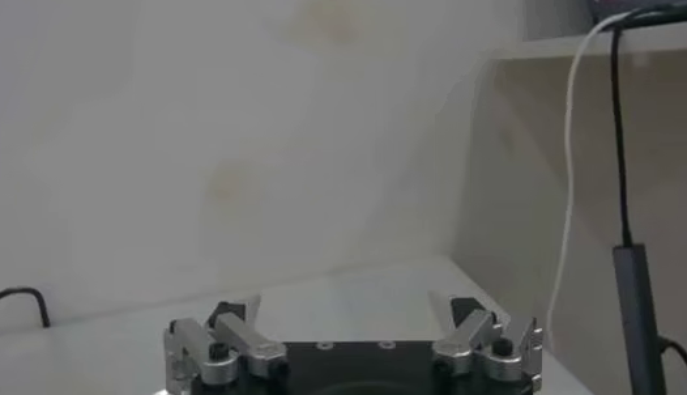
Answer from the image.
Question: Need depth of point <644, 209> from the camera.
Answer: 0.634 metres.

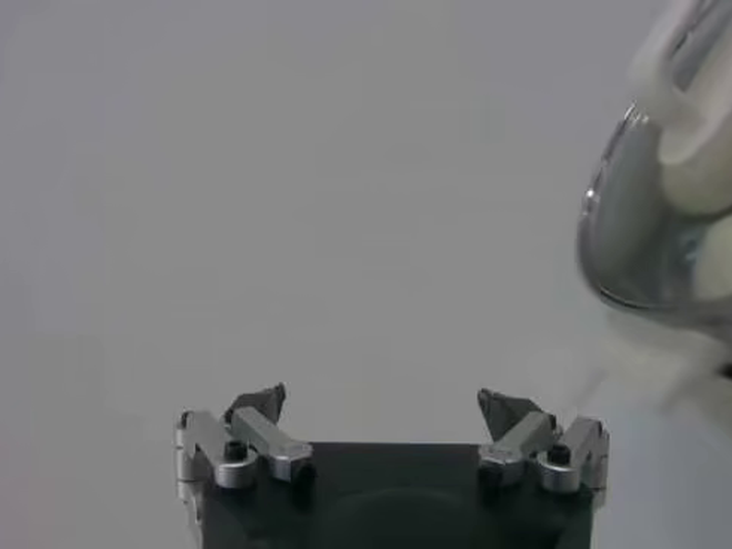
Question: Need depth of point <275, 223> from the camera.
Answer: 0.598 metres.

